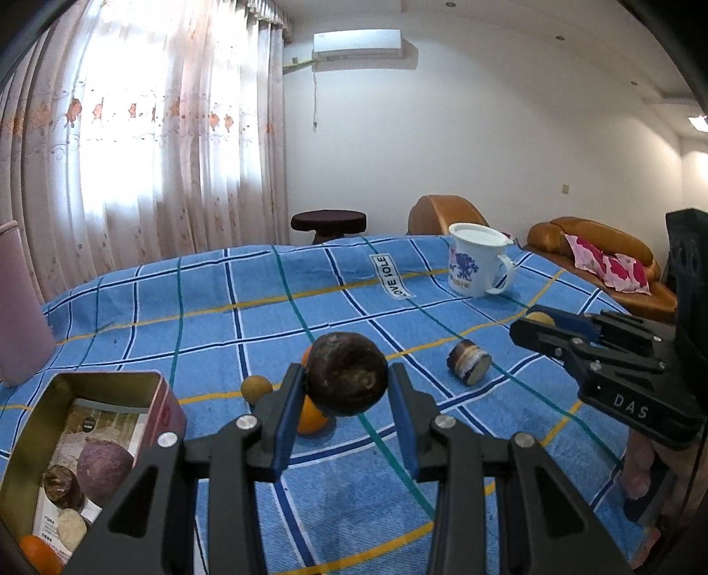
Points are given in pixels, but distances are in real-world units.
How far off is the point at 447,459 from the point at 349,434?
134 mm

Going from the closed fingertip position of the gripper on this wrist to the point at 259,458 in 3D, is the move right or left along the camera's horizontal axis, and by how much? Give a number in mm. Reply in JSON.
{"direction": "left", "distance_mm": 25}

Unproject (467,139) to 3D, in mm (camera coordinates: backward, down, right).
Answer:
(-1959, -1488, 1110)

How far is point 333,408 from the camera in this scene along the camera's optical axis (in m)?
0.109

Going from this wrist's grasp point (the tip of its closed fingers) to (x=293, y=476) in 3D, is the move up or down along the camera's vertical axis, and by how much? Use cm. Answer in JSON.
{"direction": "down", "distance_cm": 7.9}

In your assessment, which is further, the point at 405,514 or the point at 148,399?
the point at 148,399

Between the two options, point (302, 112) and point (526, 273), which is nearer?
point (526, 273)

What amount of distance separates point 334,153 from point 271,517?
2582 mm

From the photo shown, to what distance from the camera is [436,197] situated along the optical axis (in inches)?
55.44

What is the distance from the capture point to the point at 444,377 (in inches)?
9.12

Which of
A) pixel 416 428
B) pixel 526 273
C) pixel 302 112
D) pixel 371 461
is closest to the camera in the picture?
pixel 416 428

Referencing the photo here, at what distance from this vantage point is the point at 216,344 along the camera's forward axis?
0.906 feet

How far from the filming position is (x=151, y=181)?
94.4cm

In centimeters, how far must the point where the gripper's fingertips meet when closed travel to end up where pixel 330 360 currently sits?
2.4

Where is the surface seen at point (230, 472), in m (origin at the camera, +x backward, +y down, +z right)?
(-0.055, 0.043, -0.030)

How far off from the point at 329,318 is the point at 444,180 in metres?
2.357

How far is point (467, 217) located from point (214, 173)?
149.3 centimetres

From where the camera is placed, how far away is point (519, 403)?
194 mm

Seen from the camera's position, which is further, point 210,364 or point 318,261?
point 318,261

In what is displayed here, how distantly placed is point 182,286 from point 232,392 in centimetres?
20.9

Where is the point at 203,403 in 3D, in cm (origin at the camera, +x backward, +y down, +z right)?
(-20.0, 8.7, -12.4)

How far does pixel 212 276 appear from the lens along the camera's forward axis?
354mm

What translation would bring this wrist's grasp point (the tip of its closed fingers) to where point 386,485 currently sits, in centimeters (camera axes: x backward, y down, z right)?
(-1.3, 8.3, 2.6)

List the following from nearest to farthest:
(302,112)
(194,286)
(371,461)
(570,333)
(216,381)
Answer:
(570,333), (371,461), (216,381), (194,286), (302,112)

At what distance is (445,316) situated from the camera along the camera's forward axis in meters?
0.337

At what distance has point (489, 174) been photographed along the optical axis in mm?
2065

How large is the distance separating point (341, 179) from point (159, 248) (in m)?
1.751
